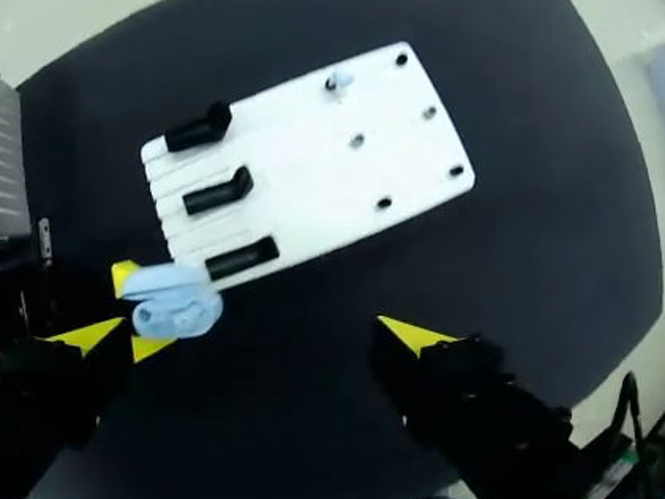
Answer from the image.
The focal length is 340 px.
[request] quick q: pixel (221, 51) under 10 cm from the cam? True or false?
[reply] false
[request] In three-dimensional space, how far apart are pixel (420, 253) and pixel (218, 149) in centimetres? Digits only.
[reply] 21.0
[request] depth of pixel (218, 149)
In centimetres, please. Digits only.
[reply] 28.5
